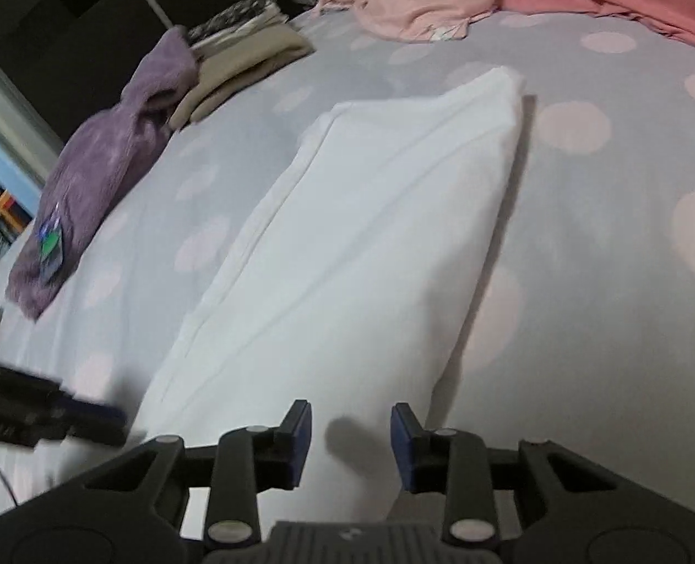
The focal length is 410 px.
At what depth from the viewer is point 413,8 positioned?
49.8 cm

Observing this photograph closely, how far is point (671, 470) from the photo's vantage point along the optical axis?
118 millimetres

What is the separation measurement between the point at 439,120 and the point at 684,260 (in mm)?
215

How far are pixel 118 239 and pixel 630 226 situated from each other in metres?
0.577

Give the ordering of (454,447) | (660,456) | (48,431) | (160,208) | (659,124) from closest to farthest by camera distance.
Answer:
1. (454,447)
2. (660,456)
3. (48,431)
4. (659,124)
5. (160,208)

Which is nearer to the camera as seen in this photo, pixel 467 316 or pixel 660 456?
pixel 660 456

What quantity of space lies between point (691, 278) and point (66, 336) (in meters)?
0.592

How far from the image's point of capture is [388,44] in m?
0.524

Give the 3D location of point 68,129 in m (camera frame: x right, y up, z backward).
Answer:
(-1.420, 0.811, -1.669)

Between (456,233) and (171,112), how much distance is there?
0.687 metres

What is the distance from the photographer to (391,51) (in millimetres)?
501

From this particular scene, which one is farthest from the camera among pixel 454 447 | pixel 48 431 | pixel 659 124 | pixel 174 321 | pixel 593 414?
pixel 174 321

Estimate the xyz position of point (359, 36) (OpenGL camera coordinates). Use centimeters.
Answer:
(1.7, 41.1, -60.6)

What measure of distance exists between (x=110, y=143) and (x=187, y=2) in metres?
1.408

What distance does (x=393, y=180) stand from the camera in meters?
0.288

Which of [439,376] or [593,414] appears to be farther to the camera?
[439,376]

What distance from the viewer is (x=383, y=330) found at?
0.198m

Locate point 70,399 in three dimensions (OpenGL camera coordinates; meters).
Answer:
(-0.178, -0.070, -0.215)

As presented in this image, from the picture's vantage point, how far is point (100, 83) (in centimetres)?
160.2

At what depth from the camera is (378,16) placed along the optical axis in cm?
56.0

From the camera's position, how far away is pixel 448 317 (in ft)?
0.659

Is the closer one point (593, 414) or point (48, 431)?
point (593, 414)

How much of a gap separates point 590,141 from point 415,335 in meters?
0.198
